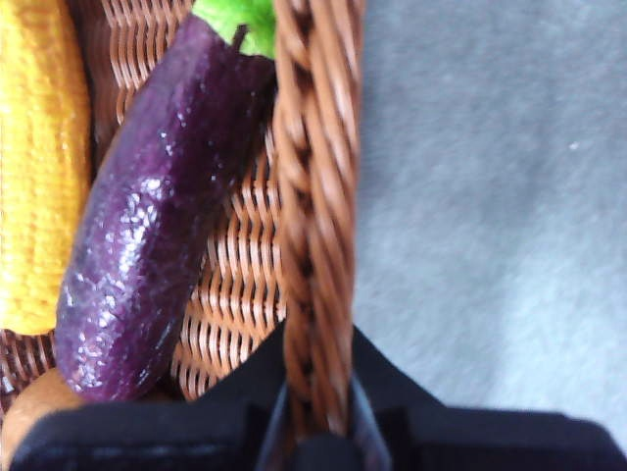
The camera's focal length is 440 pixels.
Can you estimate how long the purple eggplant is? It measures roughly 13cm.
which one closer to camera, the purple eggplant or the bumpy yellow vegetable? The purple eggplant is nearer the lens.
